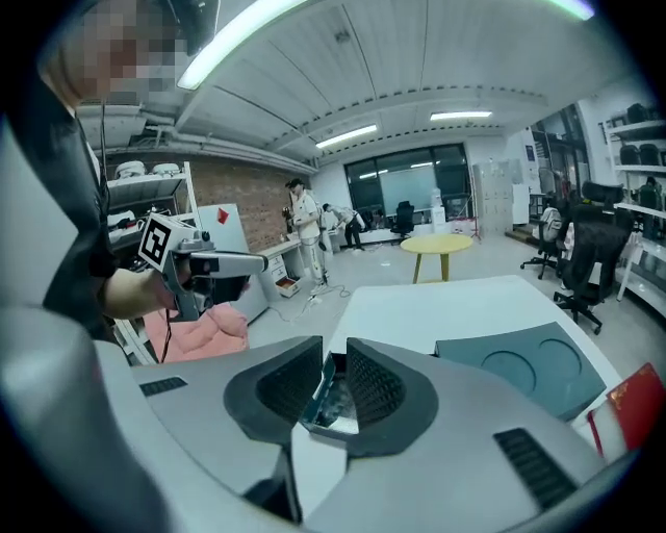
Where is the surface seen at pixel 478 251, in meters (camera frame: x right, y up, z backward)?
(2.808, 0.185, -2.443)

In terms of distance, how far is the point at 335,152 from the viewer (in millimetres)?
4114

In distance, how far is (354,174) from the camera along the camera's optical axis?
14.367 feet

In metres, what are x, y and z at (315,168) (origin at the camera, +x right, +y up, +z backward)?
(-0.548, 2.742, -4.243)

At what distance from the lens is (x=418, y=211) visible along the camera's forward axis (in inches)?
163.25

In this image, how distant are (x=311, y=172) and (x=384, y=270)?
3518 millimetres

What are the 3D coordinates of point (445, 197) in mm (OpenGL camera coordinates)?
(3158, 1803, -3739)

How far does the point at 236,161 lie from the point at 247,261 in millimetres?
3287

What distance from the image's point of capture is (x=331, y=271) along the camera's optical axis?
3.224 metres

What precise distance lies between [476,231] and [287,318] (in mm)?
4408

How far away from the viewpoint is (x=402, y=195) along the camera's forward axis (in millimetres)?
4155

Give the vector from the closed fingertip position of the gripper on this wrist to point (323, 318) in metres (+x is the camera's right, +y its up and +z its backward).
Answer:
(-0.124, -0.611, -1.655)

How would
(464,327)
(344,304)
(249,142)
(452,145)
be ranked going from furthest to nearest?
(452,145) → (249,142) → (344,304) → (464,327)

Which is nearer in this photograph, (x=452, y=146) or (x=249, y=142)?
(x=249, y=142)

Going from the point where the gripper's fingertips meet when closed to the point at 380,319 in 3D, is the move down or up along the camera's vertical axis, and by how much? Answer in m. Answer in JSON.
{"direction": "down", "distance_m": 0.107}

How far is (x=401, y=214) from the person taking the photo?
382.9 centimetres

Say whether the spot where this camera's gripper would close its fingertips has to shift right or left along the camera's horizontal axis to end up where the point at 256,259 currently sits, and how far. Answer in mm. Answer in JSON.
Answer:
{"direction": "left", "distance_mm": 103}

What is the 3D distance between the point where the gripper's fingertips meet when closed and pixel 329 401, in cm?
21.5

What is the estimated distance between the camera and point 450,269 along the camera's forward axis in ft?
7.048

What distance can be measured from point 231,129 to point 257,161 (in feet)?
2.731

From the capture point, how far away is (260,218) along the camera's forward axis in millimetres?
2917

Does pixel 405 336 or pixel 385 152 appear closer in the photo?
pixel 405 336

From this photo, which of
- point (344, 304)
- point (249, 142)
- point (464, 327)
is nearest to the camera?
point (464, 327)

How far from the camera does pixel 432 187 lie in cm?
378.4

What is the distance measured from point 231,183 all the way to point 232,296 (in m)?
2.962

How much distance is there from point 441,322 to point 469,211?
5.086 m
